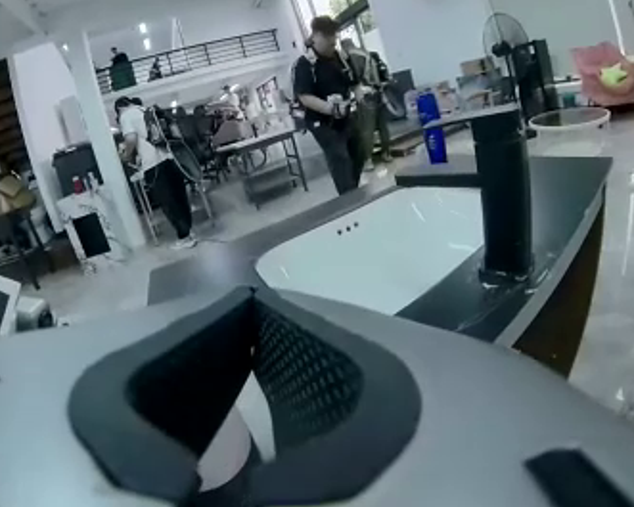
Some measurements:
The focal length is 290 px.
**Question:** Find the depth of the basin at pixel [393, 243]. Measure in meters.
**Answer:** Approximately 0.61 m.

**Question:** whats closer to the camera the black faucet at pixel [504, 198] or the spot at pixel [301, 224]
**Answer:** The black faucet at pixel [504, 198].

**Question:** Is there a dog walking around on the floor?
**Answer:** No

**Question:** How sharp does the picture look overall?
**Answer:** The picture looks soft and a bit blurry, with little fine detail in the background.

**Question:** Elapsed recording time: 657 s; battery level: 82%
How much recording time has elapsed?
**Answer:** The elapsed recording time is 657 s.

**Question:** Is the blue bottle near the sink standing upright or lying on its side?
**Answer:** Standing upright

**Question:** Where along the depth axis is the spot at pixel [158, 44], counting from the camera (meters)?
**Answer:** Approximately 3.08 m.

